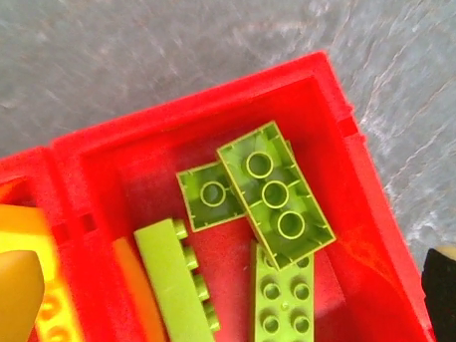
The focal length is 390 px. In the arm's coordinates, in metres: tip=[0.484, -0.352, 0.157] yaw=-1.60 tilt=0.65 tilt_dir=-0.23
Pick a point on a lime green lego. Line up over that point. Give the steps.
Lime green lego: pixel (181, 292)
Where the gripper would land: (197, 231)
Error right in the picture ≈ -0.008 m
Error up in the picture ≈ -0.028 m
Picture right, in the arm's axes = (cos(yaw), sin(yaw)) = (cos(-1.60), sin(-1.60)) = (-0.029, -1.000)
Picture up, in the arm's axes = (-sin(yaw), cos(yaw)) = (1.000, -0.029)
Move = error right × picture right + error up × picture up = -0.008 × (-0.029, -1.000) + (-0.028) × (1.000, -0.029) = (-0.028, 0.009) m
Goal = tip + move = (0.484, -0.352) + (-0.028, 0.009) = (0.456, -0.343) m
Distance to move = √((-0.028)² + 0.009²) = 0.029 m
Lined up before the move (within 0.02 m)? 0.029 ≥ 0.02, so no
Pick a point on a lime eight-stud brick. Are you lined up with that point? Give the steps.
Lime eight-stud brick: pixel (283, 293)
Where the gripper would land: (197, 231)
Error right in the picture ≈ 0.046 m
Error up in the picture ≈ -0.034 m
Picture right, in the arm's axes = (cos(yaw), sin(yaw)) = (cos(-1.60), sin(-1.60)) = (-0.029, -1.000)
Picture up, in the arm's axes = (-sin(yaw), cos(yaw)) = (1.000, -0.029)
Move = error right × picture right + error up × picture up = 0.046 × (-0.029, -1.000) + (-0.034) × (1.000, -0.029) = (-0.035, -0.045) m
Goal = tip + move = (0.484, -0.352) + (-0.035, -0.045) = (0.449, -0.397) m
Distance to move = √((-0.035)² + (-0.045)²) = 0.057 m
Lined up (within 0.02 m)? 0.057 ≥ 0.02, so no
